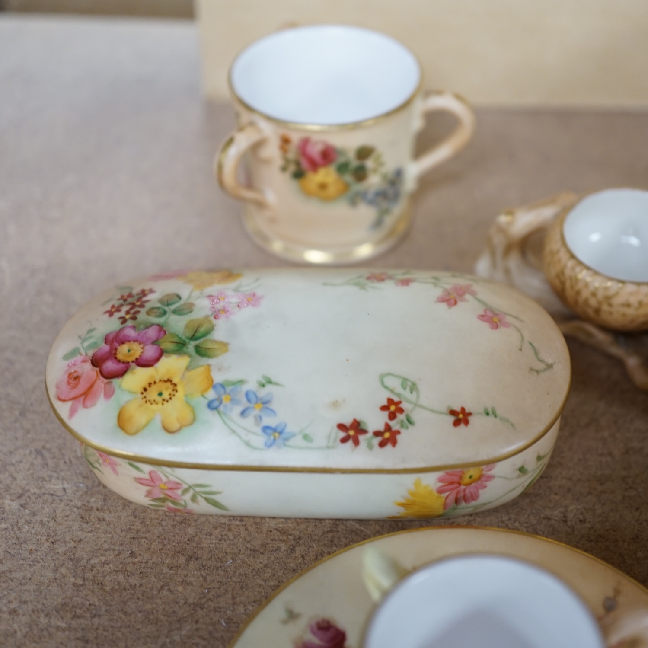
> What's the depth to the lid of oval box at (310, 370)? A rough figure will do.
About 26 centimetres.
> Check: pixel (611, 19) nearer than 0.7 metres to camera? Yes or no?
yes
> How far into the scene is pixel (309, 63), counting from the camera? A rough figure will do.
Its depth is about 35 centimetres.
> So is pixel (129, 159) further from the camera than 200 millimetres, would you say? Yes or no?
yes
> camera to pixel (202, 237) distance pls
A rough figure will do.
About 35 centimetres from the camera.
